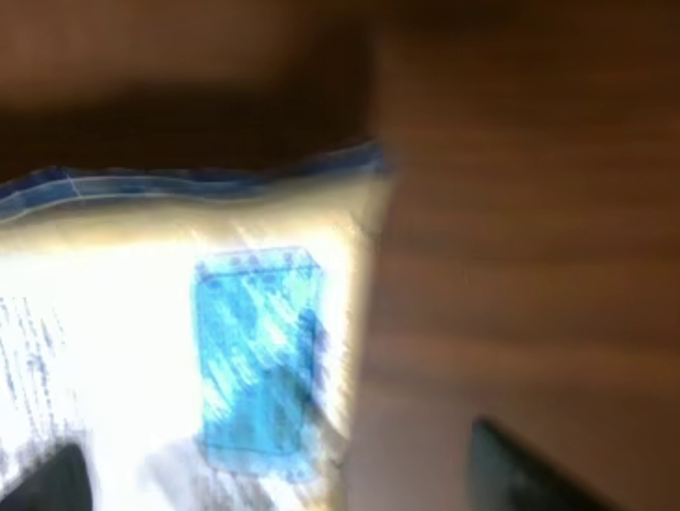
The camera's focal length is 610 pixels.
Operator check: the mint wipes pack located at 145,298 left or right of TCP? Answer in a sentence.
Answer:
The lateral correction needed for the mint wipes pack located at 145,298 is to the left.
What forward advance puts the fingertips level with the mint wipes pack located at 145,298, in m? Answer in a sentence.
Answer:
The fingertips would come level with the mint wipes pack located at 145,298 after a forward move of 0.065 metres.
